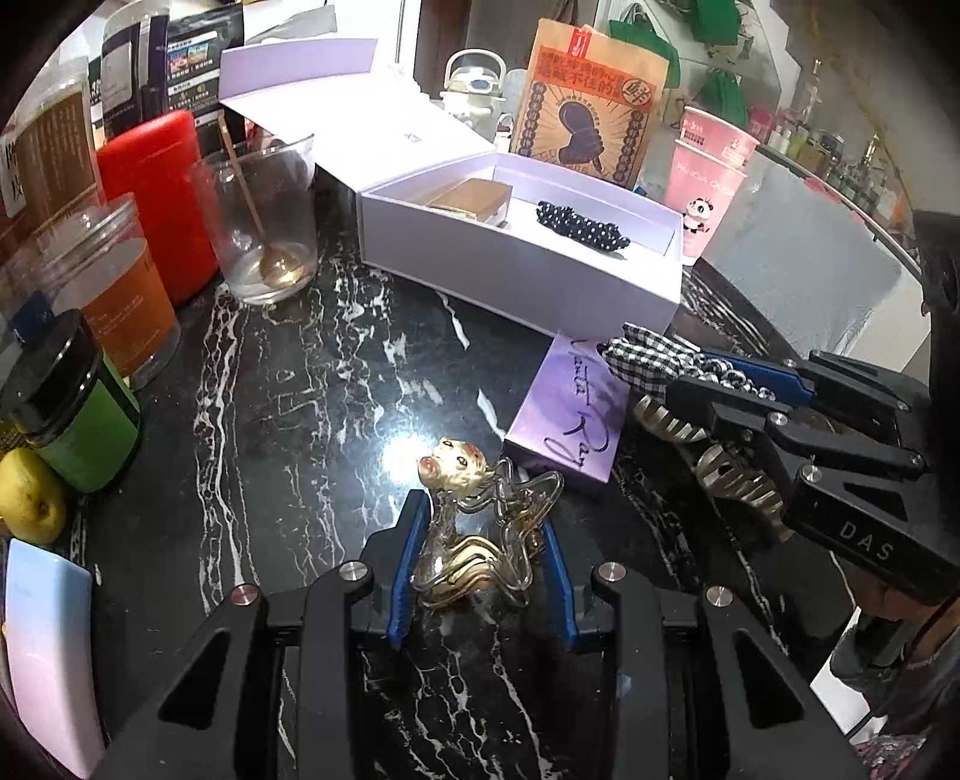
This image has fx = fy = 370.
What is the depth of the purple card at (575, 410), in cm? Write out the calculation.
Actual span: about 5.0 cm
Opposite edges: (526, 395), (622, 425)
Span in the image = sqrt((622 - 526)^2 + (425 - 395)^2) = 101 px
Distance from the camera = focal length * actual span / span in the image = 370 * 5.0 / 101 = 18.3 cm
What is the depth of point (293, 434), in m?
0.164
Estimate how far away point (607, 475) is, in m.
0.153
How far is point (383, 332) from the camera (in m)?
0.215
